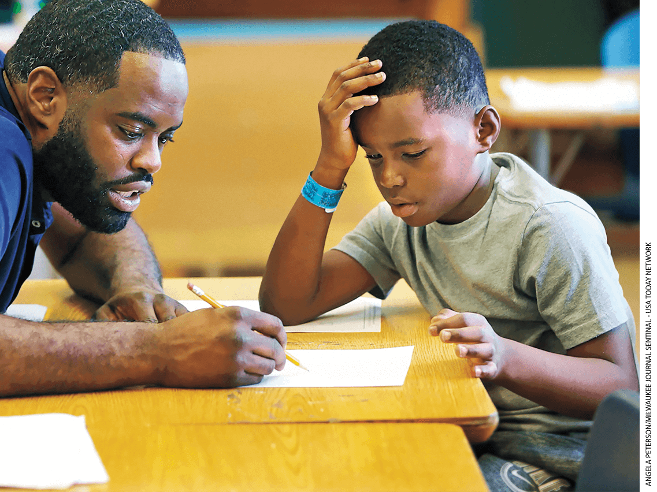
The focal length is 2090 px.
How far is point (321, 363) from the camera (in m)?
1.946
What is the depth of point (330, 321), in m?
2.137
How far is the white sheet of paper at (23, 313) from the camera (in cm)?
214.1
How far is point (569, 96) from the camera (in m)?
4.057
